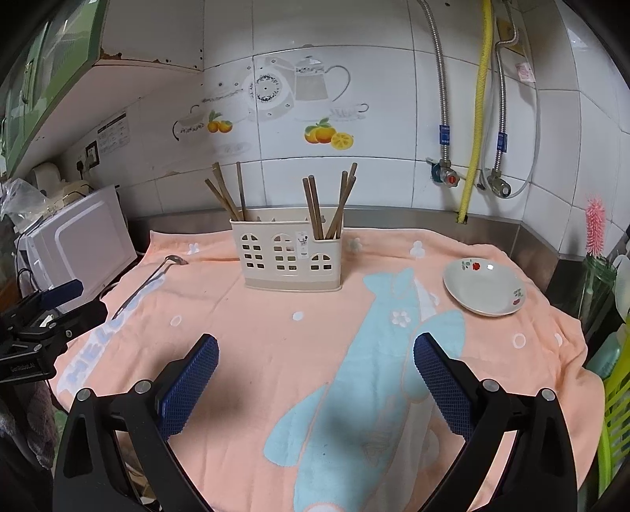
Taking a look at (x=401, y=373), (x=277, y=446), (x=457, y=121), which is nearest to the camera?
(x=277, y=446)

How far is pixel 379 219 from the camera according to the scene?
50.3 centimetres

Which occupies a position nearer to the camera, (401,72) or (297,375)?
(297,375)

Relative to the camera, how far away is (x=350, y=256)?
54.2cm

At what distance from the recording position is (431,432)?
0.700 feet

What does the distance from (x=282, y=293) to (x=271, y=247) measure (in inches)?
3.69

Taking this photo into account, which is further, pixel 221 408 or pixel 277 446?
pixel 221 408

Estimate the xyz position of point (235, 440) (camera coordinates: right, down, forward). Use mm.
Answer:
(-93, 203, 222)

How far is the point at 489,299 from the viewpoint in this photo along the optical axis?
38.1 centimetres

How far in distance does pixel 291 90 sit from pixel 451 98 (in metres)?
0.329

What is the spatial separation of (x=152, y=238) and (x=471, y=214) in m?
0.848

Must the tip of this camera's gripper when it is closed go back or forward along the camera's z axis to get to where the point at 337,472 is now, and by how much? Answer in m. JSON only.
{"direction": "forward", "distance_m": 0.060}

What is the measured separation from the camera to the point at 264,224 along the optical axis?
0.390m

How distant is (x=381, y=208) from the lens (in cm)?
49.5

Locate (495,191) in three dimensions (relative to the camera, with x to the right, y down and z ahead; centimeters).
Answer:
(38.3, -16.2, 38.7)

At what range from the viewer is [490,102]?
1.031 feet

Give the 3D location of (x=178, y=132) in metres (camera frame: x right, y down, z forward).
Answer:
(-0.334, -0.334, 0.459)

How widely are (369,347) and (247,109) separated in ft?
1.692

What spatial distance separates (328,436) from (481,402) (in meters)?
0.229

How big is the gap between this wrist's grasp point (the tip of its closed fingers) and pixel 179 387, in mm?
77

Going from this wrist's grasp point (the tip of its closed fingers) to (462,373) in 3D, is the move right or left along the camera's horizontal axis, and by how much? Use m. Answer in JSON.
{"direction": "right", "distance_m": 0.055}

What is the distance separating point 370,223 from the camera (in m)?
0.509

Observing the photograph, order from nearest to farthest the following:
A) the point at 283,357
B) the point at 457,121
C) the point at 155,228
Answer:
1. the point at 283,357
2. the point at 457,121
3. the point at 155,228

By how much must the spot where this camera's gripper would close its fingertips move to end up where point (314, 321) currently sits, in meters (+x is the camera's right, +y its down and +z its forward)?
(0.000, 0.050, 0.263)

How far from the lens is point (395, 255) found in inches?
20.66

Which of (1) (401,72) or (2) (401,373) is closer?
(2) (401,373)

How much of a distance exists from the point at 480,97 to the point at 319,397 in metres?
0.569
